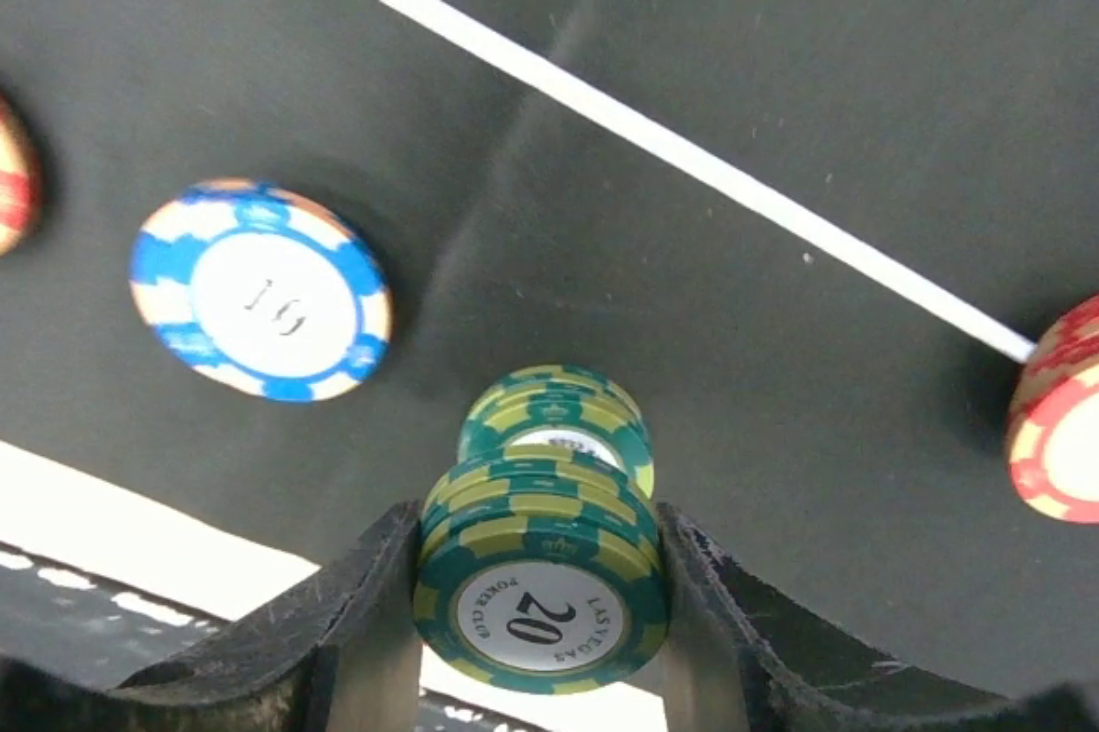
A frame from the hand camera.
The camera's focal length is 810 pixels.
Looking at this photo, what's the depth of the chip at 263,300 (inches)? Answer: 5.6 in
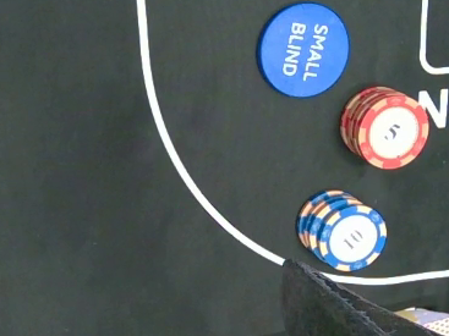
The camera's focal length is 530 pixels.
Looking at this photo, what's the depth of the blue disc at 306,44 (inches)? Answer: 10.8 in
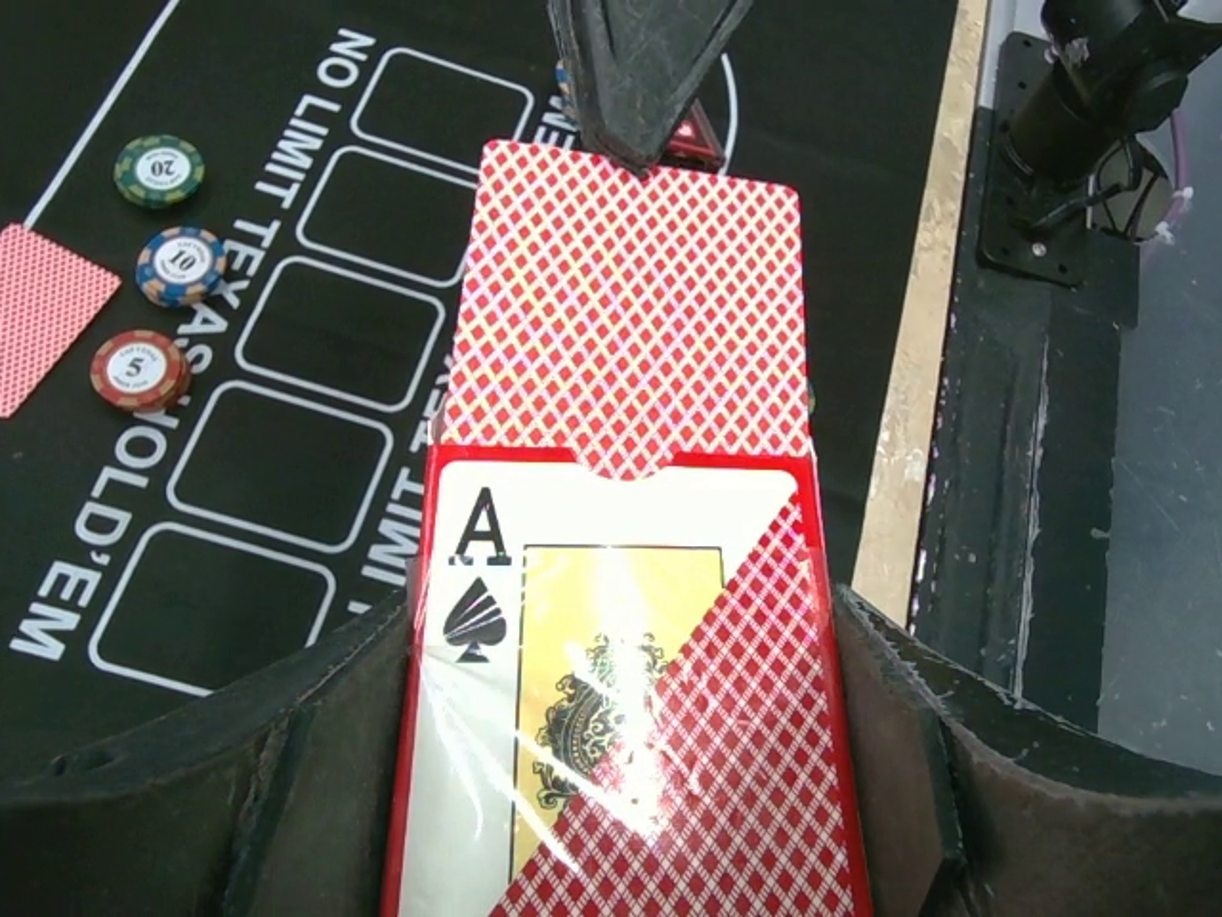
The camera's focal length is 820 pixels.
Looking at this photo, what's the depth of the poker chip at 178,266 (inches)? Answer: 16.5 in
